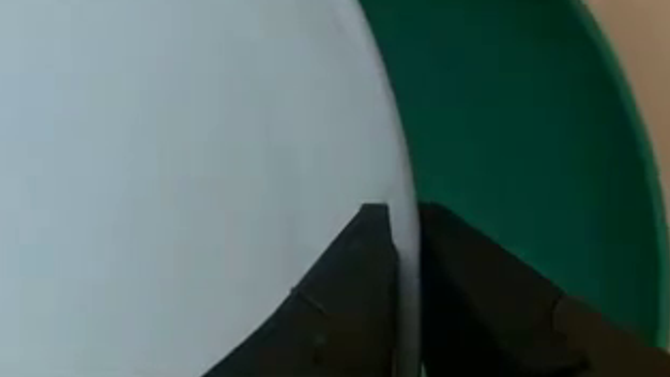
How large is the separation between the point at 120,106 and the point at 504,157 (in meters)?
0.095

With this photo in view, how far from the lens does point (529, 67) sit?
6.58 inches

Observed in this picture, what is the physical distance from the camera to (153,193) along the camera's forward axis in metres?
0.147

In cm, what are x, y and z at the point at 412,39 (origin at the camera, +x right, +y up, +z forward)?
(2.1, 4.0, 18.2)

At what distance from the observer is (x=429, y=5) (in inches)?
6.90

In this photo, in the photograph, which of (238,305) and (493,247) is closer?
(493,247)

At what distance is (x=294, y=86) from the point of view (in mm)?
121

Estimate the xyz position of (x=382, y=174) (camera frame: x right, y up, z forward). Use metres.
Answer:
(0.007, 0.002, 0.103)

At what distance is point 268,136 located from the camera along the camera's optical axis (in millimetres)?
128

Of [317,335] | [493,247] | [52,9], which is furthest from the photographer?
[52,9]

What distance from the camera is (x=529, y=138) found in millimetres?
173

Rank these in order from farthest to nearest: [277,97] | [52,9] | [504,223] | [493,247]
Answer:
[504,223] > [52,9] > [277,97] > [493,247]

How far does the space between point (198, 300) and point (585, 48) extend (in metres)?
0.102

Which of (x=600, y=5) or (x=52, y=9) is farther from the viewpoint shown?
(x=600, y=5)

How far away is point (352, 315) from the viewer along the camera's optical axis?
7.0 centimetres

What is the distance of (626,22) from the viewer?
0.626 feet

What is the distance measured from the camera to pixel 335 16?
10.5 cm

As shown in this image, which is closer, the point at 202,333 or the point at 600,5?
the point at 202,333

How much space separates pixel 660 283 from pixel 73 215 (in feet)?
0.434

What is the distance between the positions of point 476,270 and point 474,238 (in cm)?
1.0

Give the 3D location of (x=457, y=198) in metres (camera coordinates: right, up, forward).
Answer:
(0.033, -0.002, 0.190)

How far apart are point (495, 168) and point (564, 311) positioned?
11.3 cm

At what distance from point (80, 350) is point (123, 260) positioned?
0.025 meters
